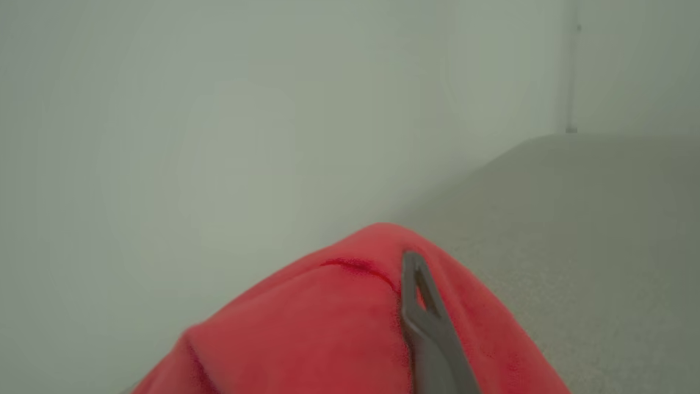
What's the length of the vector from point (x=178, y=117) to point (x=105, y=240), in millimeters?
About 160 millimeters.

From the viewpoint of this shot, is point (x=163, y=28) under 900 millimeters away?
Yes.

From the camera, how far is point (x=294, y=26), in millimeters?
About 515 millimeters.

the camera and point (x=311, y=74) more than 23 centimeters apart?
Yes.

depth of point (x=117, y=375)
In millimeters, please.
About 452 millimeters.

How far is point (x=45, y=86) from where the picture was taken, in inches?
About 14.5 inches.

